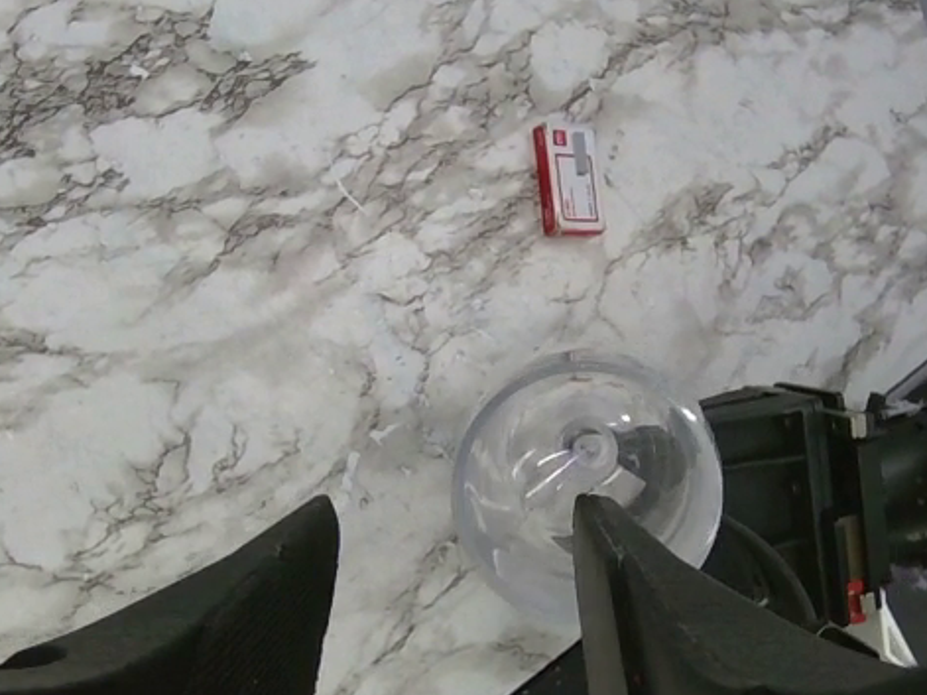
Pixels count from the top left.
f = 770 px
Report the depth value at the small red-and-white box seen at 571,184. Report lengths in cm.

roughly 48.2 centimetres

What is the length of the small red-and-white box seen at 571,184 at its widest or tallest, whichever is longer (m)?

roughly 0.071 metres

